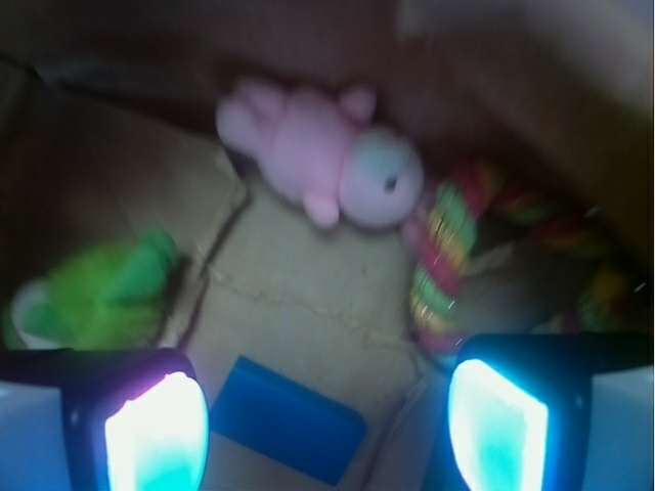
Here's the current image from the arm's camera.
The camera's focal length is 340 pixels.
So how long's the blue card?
approximately 6.3 cm
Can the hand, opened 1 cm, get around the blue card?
nope
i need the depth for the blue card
approximately 14.0 cm
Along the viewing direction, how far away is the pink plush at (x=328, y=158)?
approximately 12.3 cm
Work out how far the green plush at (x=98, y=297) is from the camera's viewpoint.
approximately 11.0 cm
